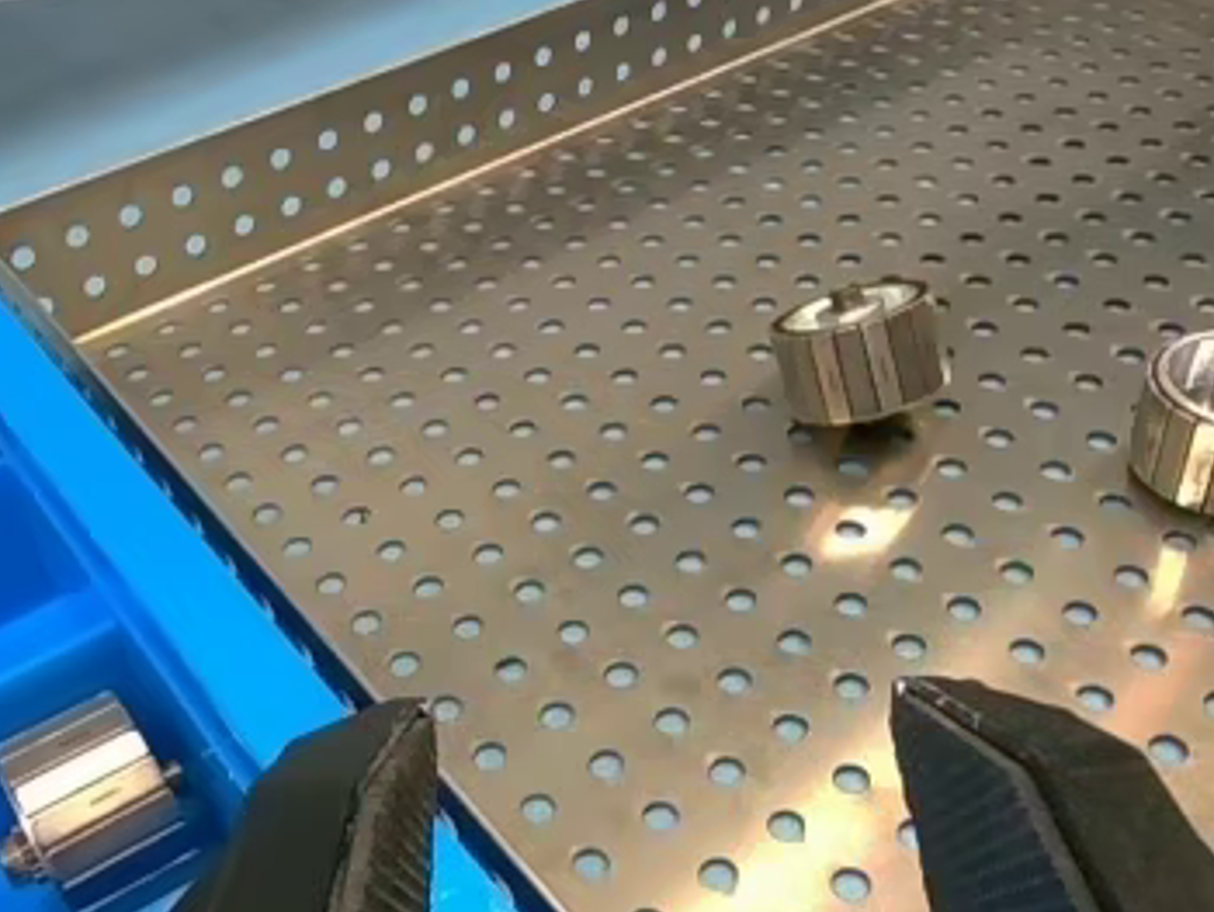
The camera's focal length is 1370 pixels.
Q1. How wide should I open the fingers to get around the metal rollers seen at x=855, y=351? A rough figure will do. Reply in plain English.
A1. Around 4 centimetres, I'd say.

